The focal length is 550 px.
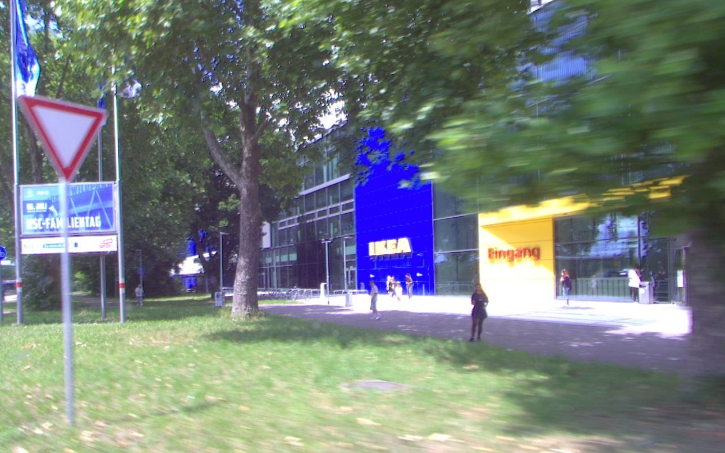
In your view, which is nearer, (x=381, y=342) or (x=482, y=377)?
(x=482, y=377)

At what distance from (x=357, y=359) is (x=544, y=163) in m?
5.88

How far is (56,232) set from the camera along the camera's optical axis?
1643cm

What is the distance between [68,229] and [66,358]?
9.91 metres

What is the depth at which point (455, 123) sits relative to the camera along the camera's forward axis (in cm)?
415

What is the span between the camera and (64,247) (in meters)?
16.4

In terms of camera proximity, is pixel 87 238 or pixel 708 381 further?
pixel 87 238

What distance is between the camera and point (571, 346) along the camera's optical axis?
14.7m

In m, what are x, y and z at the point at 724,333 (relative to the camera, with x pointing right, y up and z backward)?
(3.16, -0.93, -5.21)

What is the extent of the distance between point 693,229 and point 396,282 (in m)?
33.2

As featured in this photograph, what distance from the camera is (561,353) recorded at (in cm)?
1201

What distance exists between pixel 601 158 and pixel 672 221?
0.92 metres

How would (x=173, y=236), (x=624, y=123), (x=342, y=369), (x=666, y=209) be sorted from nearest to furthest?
1. (x=624, y=123)
2. (x=666, y=209)
3. (x=342, y=369)
4. (x=173, y=236)

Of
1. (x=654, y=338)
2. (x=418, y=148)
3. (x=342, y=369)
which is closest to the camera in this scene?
(x=342, y=369)

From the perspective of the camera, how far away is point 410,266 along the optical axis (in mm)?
41671

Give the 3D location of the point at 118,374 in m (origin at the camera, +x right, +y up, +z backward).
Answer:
(-3.23, -1.88, -6.87)

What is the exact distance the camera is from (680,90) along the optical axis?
11.0ft

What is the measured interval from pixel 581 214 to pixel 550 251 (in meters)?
29.2

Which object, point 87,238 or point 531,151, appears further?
point 87,238

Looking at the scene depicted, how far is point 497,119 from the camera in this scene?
164 inches

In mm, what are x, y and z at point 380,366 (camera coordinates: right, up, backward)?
(242, -1916, -7790)

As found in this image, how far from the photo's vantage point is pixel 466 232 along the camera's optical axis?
55.0 metres

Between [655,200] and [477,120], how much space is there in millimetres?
1368
